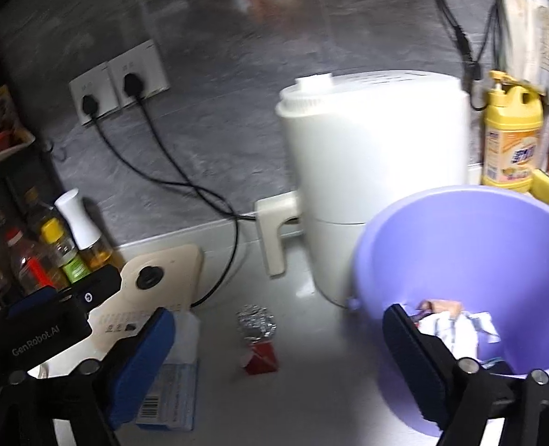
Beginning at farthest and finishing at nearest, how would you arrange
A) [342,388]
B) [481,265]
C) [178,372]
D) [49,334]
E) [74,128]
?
[74,128] → [178,372] → [342,388] → [481,265] → [49,334]

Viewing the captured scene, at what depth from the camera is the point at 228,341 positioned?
35.0 centimetres

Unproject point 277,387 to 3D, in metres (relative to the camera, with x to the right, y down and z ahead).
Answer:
(0.002, 0.180, 0.278)

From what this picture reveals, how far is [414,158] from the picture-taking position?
228 mm

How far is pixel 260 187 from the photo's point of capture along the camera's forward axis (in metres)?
0.496

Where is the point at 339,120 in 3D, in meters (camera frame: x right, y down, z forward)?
(0.053, -0.084, 0.219)

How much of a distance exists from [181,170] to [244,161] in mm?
110

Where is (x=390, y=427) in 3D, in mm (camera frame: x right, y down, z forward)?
(110, 194, 206)

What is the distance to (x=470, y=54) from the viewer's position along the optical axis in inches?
13.99

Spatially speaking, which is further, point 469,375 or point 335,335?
point 335,335

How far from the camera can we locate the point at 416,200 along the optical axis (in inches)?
8.75

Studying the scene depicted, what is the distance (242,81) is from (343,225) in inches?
11.02

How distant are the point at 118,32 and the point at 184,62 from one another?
13.4cm

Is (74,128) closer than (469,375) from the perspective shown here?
No

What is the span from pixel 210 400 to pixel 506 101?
25.19 inches

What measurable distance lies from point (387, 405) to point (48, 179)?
25.27 inches

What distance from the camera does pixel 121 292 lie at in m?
0.444

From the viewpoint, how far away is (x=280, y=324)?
35.7 cm

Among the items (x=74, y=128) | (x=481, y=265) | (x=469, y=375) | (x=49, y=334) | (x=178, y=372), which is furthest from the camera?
(x=74, y=128)

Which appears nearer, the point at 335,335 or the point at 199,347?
the point at 335,335

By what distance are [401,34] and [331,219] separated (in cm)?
35.0

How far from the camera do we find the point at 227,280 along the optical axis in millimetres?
457

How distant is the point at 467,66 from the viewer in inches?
14.45
